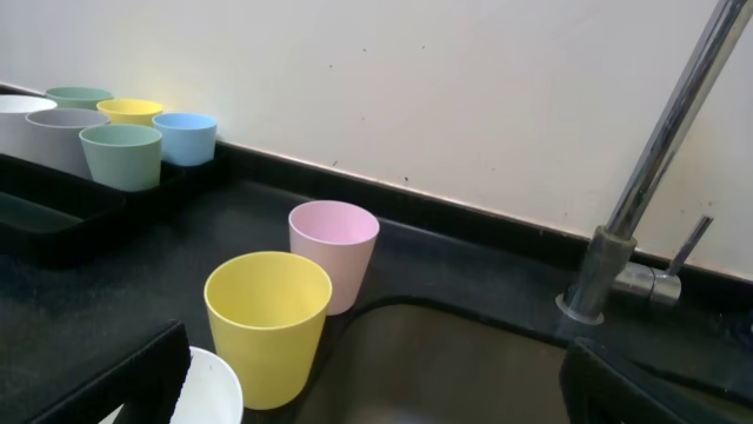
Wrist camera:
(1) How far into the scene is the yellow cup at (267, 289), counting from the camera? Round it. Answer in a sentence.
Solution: From where the picture was taken, the yellow cup at (267, 289) is about 11 inches away.
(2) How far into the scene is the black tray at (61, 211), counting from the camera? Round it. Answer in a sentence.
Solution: From where the picture was taken, the black tray at (61, 211) is about 17 inches away.
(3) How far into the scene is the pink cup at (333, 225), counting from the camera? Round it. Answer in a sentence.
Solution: From where the picture was taken, the pink cup at (333, 225) is about 14 inches away.
